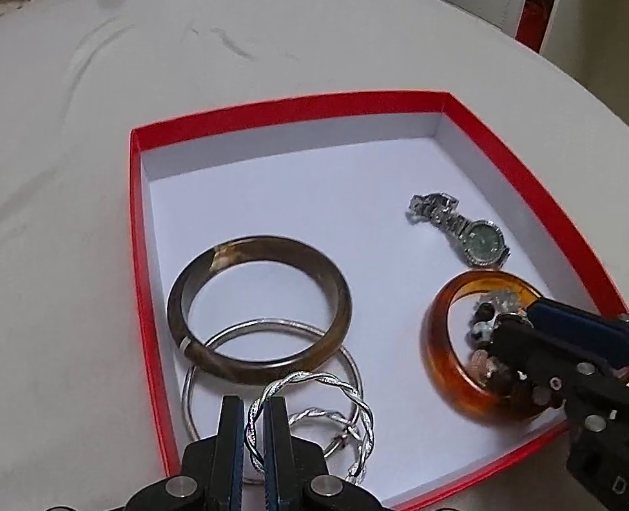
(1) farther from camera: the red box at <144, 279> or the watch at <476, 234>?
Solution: The watch.
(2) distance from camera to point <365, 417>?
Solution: 14.2 centimeters.
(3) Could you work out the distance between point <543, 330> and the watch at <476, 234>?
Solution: 6.5 centimeters.
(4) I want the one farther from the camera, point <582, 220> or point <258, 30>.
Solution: Point <258, 30>.
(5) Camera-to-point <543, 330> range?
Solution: 15.5 centimeters.
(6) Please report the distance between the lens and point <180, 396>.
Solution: 13.9 centimeters.
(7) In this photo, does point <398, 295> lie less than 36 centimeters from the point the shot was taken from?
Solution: Yes.
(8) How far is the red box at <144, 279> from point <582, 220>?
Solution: 29.5 centimeters.
